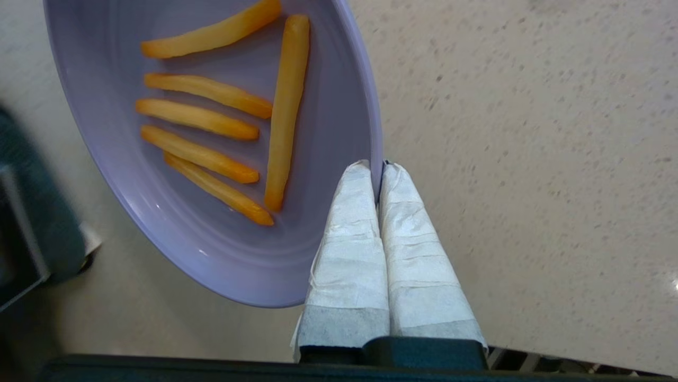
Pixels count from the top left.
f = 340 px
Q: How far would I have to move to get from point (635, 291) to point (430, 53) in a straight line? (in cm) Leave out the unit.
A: 23.2
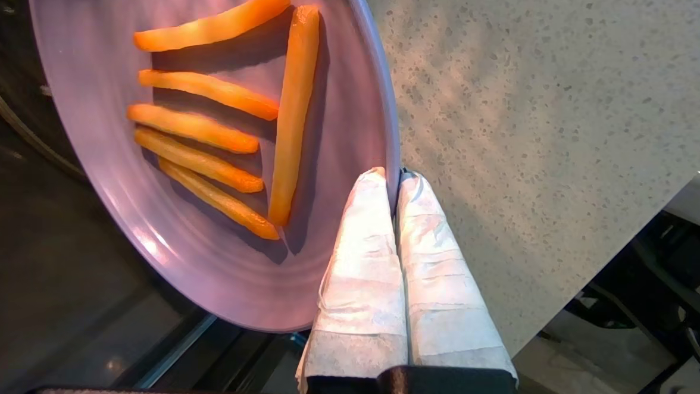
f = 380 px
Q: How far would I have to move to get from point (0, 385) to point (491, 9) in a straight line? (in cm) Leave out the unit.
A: 35.8
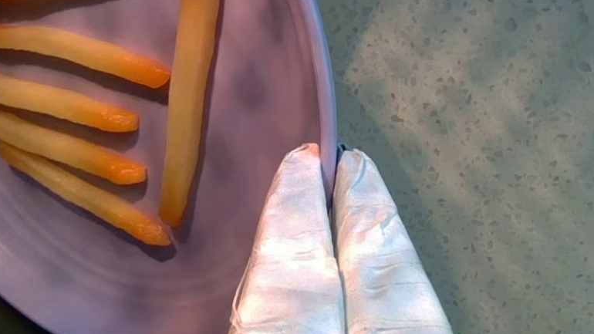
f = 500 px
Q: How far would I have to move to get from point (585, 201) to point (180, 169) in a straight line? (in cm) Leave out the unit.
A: 17.2
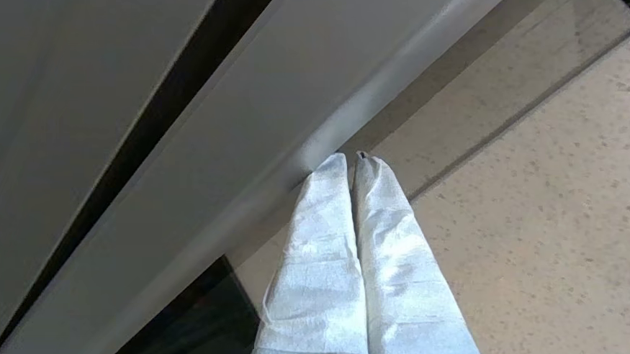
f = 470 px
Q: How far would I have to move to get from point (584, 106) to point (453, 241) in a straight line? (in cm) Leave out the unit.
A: 13.9
